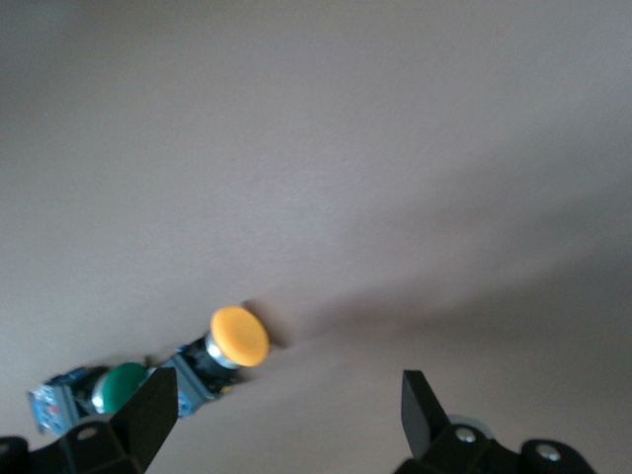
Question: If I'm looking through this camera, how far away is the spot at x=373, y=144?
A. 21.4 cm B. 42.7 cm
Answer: A

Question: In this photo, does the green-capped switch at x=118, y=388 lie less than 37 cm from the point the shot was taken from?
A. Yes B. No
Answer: A

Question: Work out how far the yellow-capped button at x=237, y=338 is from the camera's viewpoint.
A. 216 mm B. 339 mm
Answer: A

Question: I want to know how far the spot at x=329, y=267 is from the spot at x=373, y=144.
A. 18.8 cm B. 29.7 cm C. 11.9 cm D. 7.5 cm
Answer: D

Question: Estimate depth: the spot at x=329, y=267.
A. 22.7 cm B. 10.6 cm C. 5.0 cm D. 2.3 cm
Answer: A

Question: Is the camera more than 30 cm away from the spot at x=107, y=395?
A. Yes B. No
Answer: B

